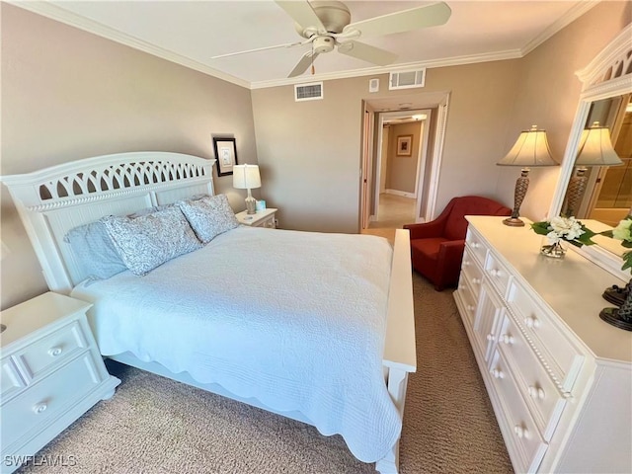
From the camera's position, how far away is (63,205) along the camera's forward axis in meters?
1.66

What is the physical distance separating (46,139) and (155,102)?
95 cm

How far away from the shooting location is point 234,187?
326 centimetres

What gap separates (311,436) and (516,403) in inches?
42.6

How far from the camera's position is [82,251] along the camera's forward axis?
166 centimetres

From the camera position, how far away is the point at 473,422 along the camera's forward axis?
1.48 m

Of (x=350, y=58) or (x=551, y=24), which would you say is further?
(x=350, y=58)

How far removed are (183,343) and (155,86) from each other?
232cm

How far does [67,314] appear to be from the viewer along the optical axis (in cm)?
143

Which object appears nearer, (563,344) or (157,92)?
(563,344)

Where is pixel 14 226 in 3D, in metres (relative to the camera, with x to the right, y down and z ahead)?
(-1.85, -0.06, 1.55)

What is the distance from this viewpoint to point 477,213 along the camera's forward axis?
2.88 m

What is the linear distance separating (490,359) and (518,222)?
113 centimetres

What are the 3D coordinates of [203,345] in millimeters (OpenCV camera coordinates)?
(-584, 563, 1320)

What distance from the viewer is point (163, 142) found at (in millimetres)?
2467

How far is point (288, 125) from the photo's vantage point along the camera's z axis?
3.70 metres

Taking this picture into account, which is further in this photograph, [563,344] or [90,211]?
[90,211]

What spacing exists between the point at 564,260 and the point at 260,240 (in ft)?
6.91

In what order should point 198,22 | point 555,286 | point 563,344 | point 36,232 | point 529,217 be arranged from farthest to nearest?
point 529,217
point 198,22
point 36,232
point 555,286
point 563,344

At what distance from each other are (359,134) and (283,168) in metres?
1.24

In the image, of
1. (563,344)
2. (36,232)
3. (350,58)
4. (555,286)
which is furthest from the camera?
(350,58)

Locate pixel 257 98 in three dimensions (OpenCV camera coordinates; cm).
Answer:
(-86, -202, 369)

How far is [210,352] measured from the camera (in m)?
1.32
